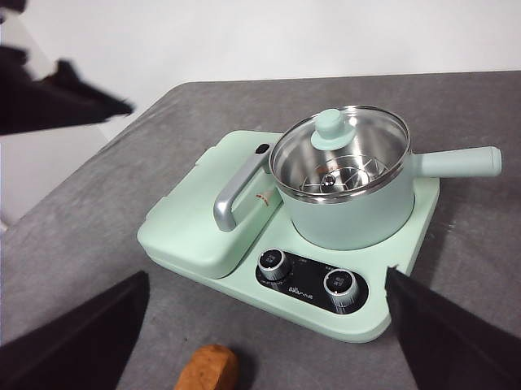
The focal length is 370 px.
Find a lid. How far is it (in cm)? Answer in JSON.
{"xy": [343, 153], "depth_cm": 40.3}
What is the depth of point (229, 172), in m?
0.55
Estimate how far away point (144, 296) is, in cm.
12.0
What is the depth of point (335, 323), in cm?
36.4
